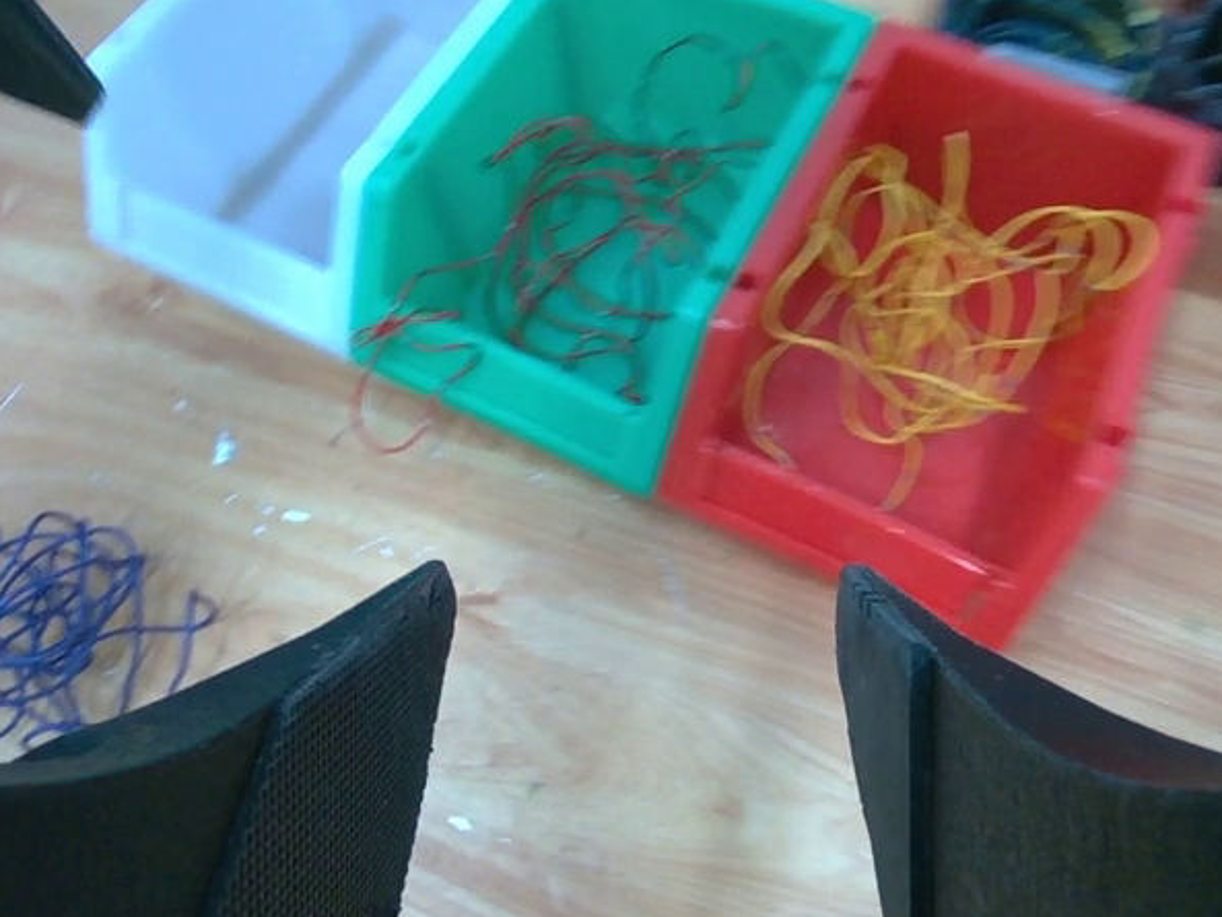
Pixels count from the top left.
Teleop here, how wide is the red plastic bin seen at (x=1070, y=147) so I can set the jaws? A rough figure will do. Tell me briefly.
12 centimeters

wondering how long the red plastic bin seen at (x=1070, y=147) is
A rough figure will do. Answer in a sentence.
I'd say 18 centimeters.

